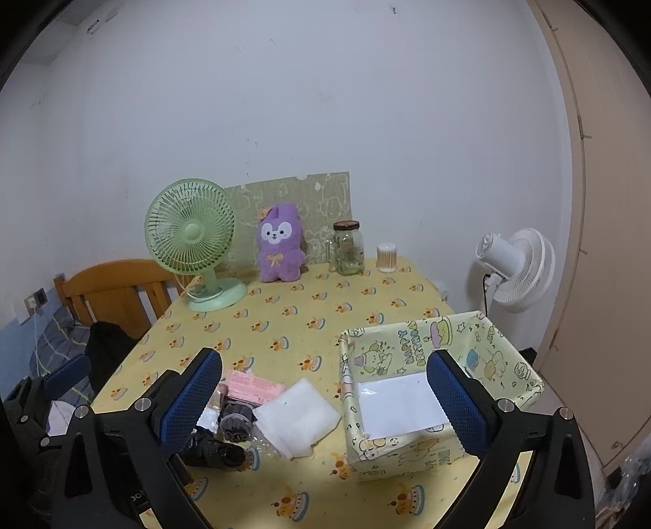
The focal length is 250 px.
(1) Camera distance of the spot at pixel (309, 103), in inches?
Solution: 23.5 in
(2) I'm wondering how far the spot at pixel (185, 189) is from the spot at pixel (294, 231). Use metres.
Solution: 0.317 m
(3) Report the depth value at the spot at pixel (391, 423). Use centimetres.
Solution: 25.5 cm
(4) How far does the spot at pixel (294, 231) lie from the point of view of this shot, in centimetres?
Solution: 67.4 cm
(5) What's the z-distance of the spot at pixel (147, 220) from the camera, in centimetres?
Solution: 41.8 cm
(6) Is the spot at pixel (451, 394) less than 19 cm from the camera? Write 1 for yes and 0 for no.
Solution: 1
